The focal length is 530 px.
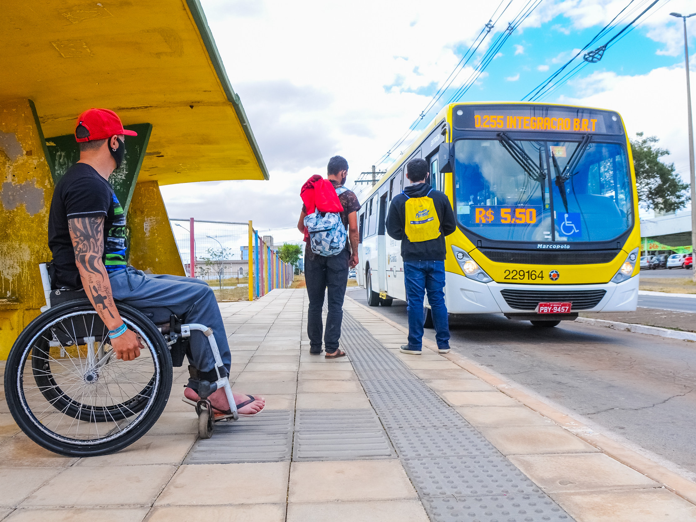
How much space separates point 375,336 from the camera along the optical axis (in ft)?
22.7

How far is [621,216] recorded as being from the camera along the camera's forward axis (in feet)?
22.5

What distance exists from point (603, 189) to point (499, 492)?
588 centimetres

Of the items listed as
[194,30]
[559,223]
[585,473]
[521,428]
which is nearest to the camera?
[585,473]

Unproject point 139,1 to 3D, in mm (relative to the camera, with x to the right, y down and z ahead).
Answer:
(-1366, -1697, 3461)

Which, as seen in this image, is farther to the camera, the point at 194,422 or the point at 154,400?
the point at 194,422

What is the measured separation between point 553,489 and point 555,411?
49.5 inches

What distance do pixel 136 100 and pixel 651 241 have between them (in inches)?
2656

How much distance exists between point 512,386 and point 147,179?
6668 millimetres

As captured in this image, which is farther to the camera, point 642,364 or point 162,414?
point 642,364

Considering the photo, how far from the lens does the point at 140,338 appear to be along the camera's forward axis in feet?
8.17

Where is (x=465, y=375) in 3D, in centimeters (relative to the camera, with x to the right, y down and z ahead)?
(96, 93, 435)

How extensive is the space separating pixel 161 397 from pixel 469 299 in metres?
4.71

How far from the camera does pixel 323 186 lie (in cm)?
479

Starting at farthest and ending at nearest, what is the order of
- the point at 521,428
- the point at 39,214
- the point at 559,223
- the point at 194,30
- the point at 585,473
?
the point at 559,223 → the point at 39,214 → the point at 194,30 → the point at 521,428 → the point at 585,473

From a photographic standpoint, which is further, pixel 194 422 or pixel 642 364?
pixel 642 364

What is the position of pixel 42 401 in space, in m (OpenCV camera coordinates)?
(-1.51, 0.69, 2.60)

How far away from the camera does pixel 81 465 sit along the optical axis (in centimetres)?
233

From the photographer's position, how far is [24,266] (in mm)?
4892

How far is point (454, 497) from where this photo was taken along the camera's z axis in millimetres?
2002

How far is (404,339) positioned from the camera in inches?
261

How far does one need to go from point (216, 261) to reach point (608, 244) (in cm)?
928

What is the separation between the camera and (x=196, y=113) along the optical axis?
19.0ft
